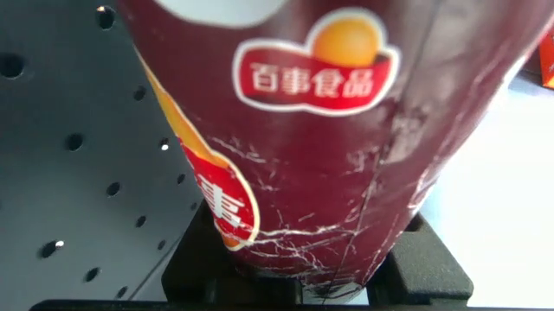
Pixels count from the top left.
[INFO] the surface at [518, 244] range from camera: 0.22 metres
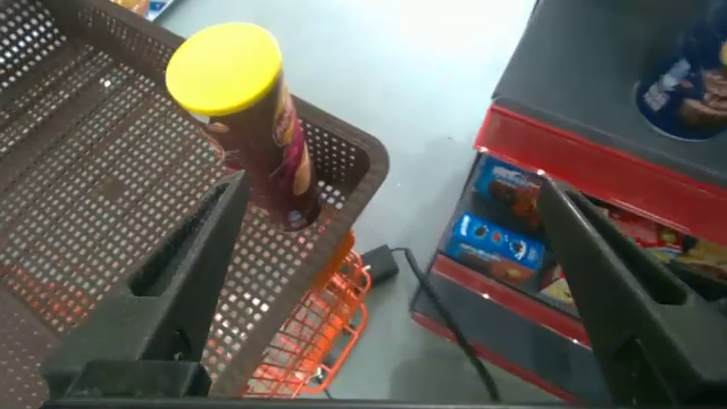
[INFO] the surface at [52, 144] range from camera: 0.45 metres
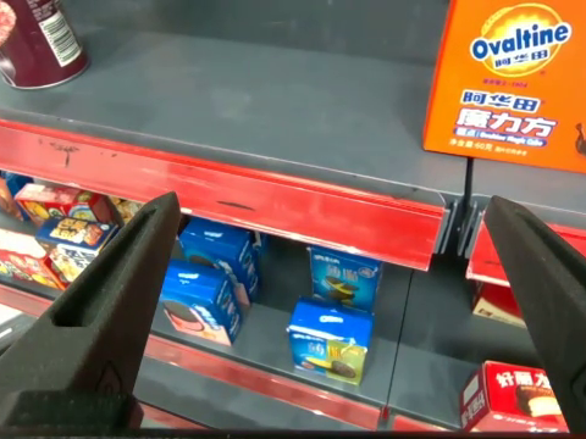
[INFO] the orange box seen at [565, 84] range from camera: 0.19 metres
